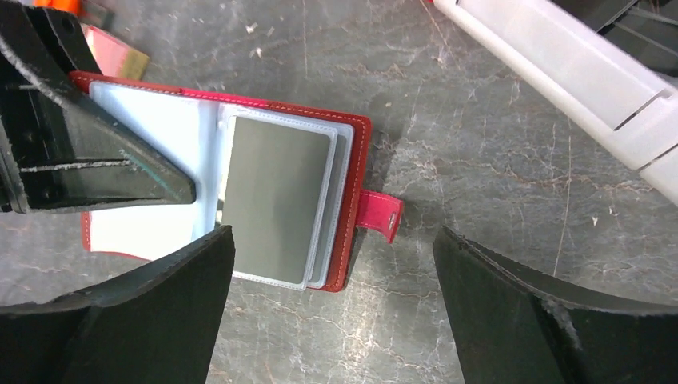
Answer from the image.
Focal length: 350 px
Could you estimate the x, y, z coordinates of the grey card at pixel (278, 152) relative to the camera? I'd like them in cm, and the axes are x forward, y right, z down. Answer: [17.7, -3.0, -2.1]
